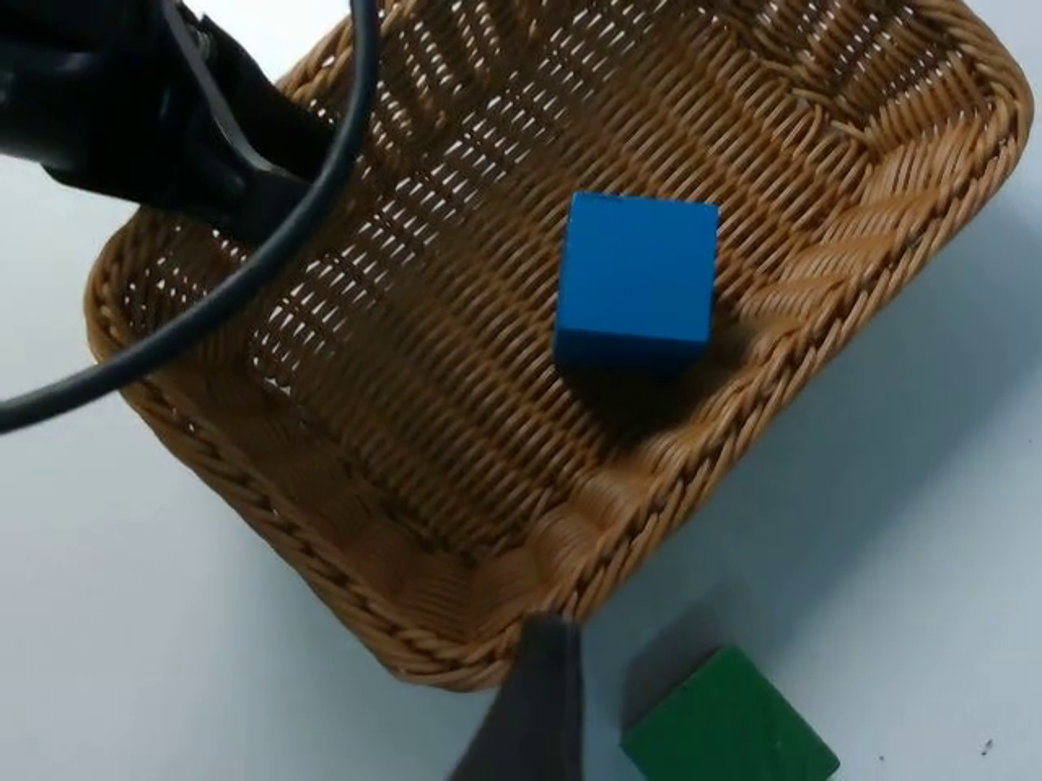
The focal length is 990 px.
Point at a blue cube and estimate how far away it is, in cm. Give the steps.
Location: (635, 282)
Edges: (629, 367), (643, 197)
Span in pixels = sqrt((643 - 629)**2 + (367 - 197)**2) = 171 px
Physical span ~ 6.2 cm
Depth = focal length * physical span / span in pixels = 990 * 6.2 / 171 = 35.9 cm
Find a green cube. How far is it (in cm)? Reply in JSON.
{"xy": [728, 726], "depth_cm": 30.9}
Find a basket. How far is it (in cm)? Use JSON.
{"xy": [490, 570], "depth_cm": 35.7}
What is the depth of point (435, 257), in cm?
40.2
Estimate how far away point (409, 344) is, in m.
0.39
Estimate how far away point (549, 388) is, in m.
0.38
